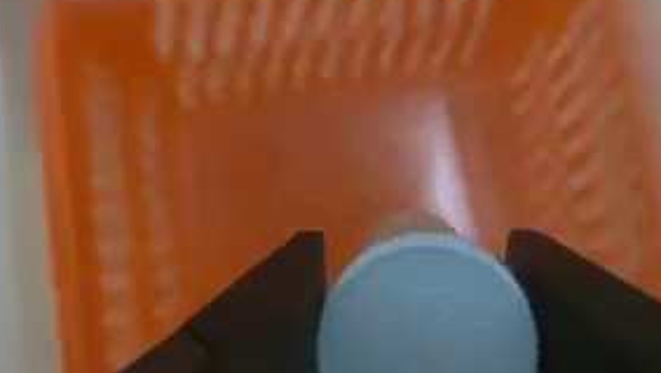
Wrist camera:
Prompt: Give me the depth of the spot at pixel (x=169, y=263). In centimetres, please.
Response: Roughly 18.0 cm from the viewpoint.

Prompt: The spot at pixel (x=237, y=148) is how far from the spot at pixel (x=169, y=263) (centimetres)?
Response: approx 3.4 cm

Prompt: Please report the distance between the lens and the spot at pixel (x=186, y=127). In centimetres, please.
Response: Close to 19.3 cm.

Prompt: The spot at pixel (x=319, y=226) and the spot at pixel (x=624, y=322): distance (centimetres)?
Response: ~12.1 cm

